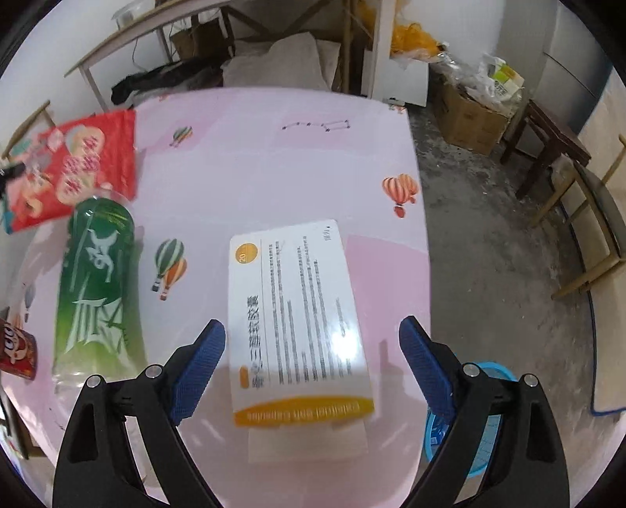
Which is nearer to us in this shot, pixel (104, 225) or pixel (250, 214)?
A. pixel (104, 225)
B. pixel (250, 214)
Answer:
A.
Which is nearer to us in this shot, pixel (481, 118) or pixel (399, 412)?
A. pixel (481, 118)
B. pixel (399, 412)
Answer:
B.
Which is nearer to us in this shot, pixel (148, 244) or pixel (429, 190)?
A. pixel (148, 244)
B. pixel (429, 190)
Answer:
A.
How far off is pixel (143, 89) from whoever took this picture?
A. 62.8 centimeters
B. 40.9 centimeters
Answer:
A.
